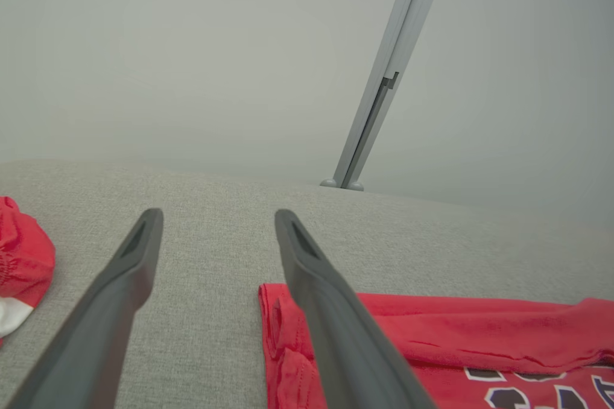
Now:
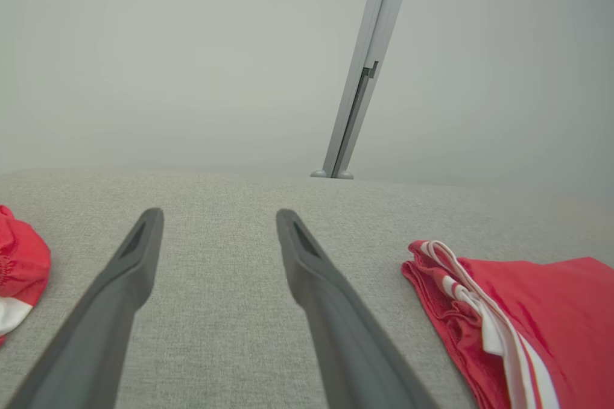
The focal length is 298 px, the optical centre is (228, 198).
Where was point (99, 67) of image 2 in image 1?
[114, 60]
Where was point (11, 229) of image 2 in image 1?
[16, 223]
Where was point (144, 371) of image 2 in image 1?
[149, 388]
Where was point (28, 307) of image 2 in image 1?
[28, 309]
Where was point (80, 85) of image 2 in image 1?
[93, 77]
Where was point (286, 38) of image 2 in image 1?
[307, 42]
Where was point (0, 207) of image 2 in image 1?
[5, 199]
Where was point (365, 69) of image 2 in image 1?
[385, 79]
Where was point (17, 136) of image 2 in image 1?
[25, 124]
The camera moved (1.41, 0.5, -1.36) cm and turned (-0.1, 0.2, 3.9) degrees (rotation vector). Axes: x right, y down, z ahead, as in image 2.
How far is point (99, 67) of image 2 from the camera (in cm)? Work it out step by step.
Match in image 1: (114, 60)
Lens distortion: small
With the camera's turn undone = (114, 60) rotated by (0.1, -0.2, -3.9) degrees = (104, 67)
Shift in x = 104 - 99 = 5 px, too small to triangulate
Estimated depth ≈ 63.1 cm
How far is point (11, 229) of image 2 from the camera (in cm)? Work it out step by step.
Match in image 1: (16, 223)
Lens distortion: small
With the camera's turn undone = (16, 223) rotated by (0.1, -0.2, -3.9) degrees = (17, 237)
Shift in y = 237 - 229 = 8 px, too small to triangulate
Estimated depth ≈ 23.8 cm
